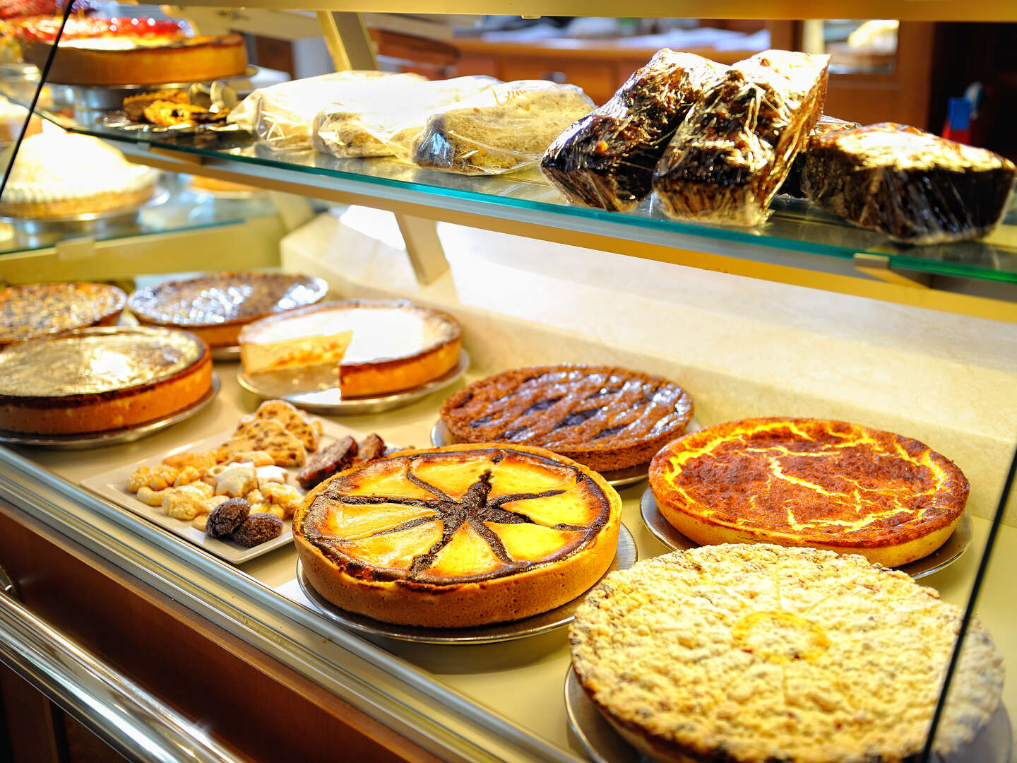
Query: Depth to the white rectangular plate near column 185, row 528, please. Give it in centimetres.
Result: Depth: 142.0 centimetres.
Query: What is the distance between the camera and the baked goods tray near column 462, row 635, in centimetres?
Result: Depth: 120.7 centimetres.
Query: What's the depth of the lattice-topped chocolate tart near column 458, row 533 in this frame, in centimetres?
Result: I'd say 129.1 centimetres.
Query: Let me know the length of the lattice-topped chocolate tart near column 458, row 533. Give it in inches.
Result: Probably 11.5 inches.
